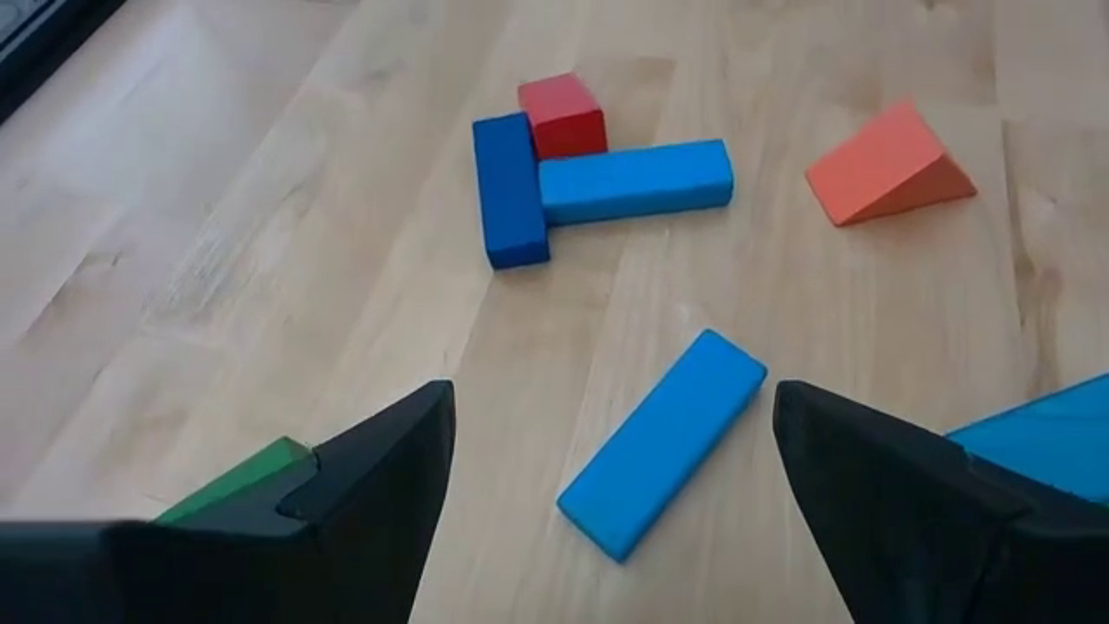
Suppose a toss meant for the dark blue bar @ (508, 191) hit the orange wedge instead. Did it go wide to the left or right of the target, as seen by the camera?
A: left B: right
B
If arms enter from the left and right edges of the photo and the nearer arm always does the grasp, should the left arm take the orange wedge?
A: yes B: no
B
